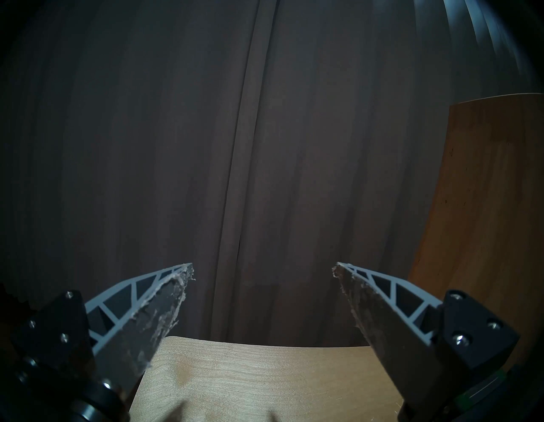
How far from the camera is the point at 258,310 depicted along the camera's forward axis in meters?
0.891

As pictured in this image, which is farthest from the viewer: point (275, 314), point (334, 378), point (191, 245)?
point (275, 314)

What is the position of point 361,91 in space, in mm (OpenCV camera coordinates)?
(371, -474, 770)

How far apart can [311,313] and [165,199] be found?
79.8cm

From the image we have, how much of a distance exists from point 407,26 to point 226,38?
32.36 inches

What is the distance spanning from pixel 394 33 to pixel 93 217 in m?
1.495

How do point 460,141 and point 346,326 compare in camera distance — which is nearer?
point 460,141

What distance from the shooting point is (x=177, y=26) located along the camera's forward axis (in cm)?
63.9

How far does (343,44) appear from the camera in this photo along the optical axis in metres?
0.728

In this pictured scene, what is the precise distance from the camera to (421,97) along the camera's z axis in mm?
786

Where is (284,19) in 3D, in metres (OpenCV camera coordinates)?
(0.058, -0.730, 0.685)

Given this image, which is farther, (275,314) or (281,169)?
(275,314)

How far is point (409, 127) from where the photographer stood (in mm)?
806

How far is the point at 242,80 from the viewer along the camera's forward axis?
0.699 meters

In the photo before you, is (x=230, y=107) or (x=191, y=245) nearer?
(x=230, y=107)

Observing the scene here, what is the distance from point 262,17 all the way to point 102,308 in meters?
0.948

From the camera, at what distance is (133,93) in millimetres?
672

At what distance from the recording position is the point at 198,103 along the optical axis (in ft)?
2.312

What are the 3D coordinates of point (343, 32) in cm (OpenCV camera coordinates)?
(29.9, -71.3, 71.8)

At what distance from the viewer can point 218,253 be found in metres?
0.812

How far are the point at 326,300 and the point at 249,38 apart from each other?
43.76 inches

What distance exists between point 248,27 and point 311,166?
1.854 feet

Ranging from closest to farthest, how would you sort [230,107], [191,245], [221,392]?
[221,392]
[230,107]
[191,245]
